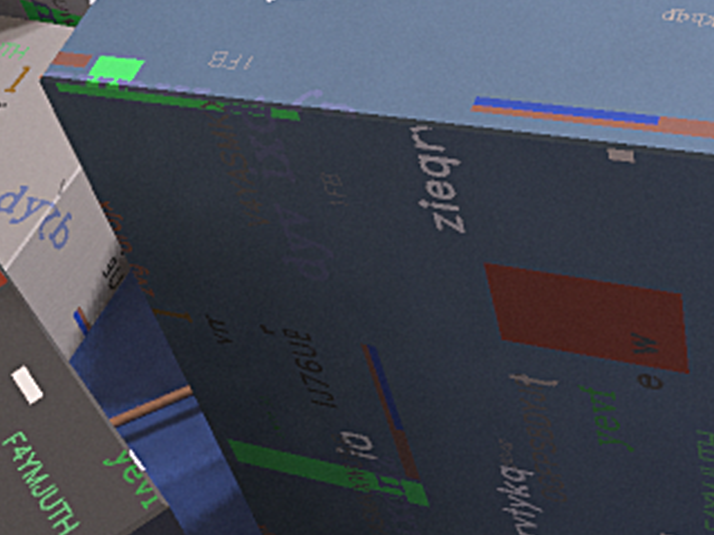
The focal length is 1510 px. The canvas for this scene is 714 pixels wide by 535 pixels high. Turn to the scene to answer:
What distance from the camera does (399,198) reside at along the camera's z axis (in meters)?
0.279

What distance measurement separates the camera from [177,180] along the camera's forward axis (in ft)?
0.990

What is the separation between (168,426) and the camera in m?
0.480

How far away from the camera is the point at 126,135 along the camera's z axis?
0.972 feet
